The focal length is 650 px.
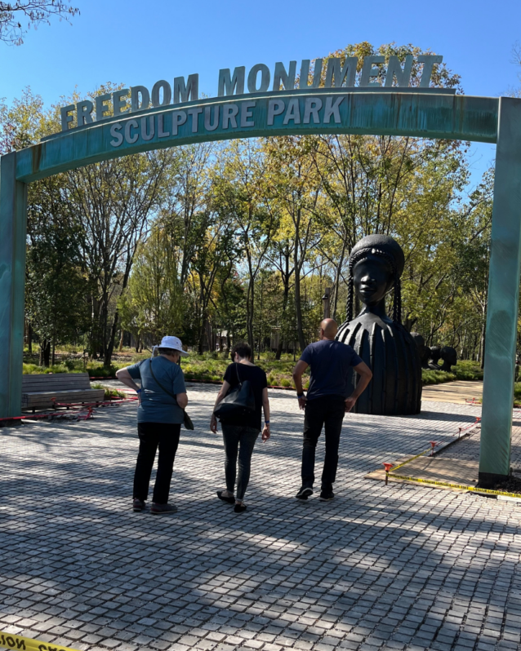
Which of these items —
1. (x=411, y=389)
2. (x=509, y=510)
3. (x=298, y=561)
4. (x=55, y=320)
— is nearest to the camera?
(x=298, y=561)

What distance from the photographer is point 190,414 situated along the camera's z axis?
46.5ft

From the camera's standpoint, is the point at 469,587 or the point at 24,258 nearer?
the point at 469,587

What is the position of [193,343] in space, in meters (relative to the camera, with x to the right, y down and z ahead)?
(-4.42, 1.22, 43.28)

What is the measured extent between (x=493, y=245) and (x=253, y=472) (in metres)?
4.19

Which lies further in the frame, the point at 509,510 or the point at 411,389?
the point at 411,389

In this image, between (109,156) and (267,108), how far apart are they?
9.48 feet

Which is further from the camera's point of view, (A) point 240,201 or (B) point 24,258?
(A) point 240,201

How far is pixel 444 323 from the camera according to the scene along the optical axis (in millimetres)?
52966

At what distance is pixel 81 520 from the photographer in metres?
5.87

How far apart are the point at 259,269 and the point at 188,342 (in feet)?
24.3

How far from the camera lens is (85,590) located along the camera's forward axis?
4.29 metres

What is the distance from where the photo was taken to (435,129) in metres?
8.59

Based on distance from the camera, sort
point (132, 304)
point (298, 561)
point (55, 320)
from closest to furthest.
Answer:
point (298, 561) < point (55, 320) < point (132, 304)

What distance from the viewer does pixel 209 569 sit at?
476 cm

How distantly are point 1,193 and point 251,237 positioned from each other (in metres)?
31.4

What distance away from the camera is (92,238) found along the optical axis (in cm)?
2769

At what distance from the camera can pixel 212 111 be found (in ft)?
31.6

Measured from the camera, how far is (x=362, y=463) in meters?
9.35

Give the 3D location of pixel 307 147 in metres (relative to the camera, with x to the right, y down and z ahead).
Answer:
(1.70, -6.47, 23.88)

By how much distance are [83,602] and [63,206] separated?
24.6 meters

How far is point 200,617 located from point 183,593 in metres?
0.39

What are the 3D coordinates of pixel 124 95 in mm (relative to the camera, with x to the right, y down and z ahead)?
(-2225, -3771, 10778)
